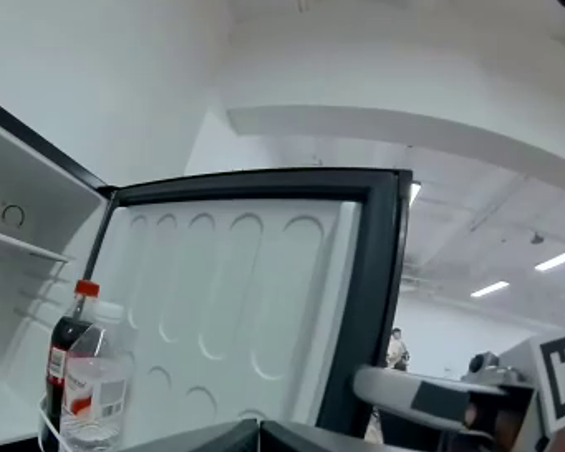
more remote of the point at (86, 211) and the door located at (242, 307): the point at (86, 211)
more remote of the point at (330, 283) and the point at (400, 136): the point at (400, 136)
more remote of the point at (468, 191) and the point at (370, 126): the point at (468, 191)
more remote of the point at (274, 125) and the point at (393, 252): the point at (274, 125)
